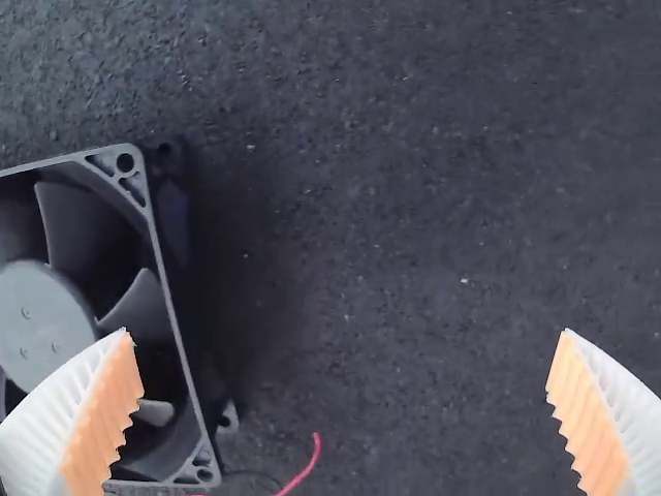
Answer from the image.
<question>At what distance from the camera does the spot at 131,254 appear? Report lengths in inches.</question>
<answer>The camera is 5.2 inches from the spot at 131,254.</answer>
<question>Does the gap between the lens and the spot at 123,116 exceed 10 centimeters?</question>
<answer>yep</answer>
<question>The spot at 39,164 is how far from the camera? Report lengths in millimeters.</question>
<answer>120 millimeters, roughly.</answer>
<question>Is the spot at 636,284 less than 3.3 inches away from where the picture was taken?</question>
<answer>nope</answer>
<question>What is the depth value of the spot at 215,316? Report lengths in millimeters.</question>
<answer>Maybe 161 millimeters.</answer>
